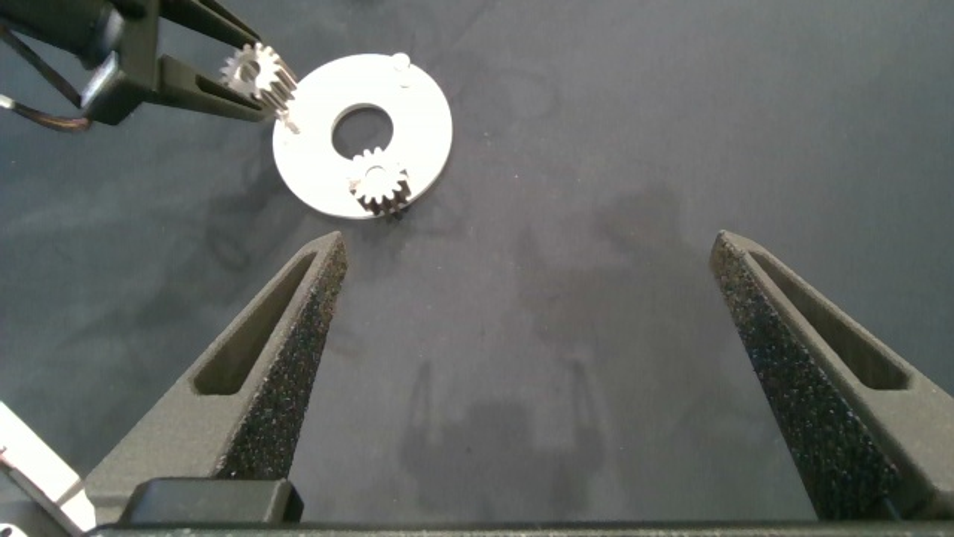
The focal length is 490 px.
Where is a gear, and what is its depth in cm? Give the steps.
Location: (379, 187)
Edge pixels: (354, 158), (401, 205)
Apparent span = sqrt((401 - 354)^2 + (205 - 158)^2) = 66 px
Physical span: about 4.8 cm
Distance = focal length * physical span / apparent span = 490 * 4.8 / 66 = 35.6 cm
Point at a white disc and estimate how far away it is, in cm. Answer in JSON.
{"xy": [365, 81], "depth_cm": 38.6}
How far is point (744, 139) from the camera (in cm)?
36.6
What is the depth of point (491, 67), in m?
0.391
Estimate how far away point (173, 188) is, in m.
0.376
